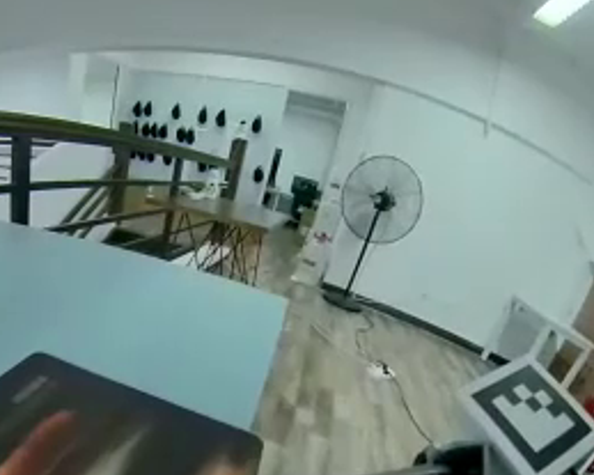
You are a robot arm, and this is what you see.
The fan at (386, 219) lies at a distance from the spot at pixel (88, 49) of about 386 centimeters.
By my estimate, the fan at (386, 219) is 360 centimeters from the camera.
Given the spot at pixel (35, 88) and the spot at pixel (297, 161), the farther one from the lens is the spot at pixel (297, 161).
Relative to the camera, the spot at pixel (365, 141) sits at a depth of 380 centimeters.
The camera depth at the spot at pixel (88, 49) is 386 centimeters.
The distance from the camera to the spot at pixel (388, 136) is 376 centimeters.
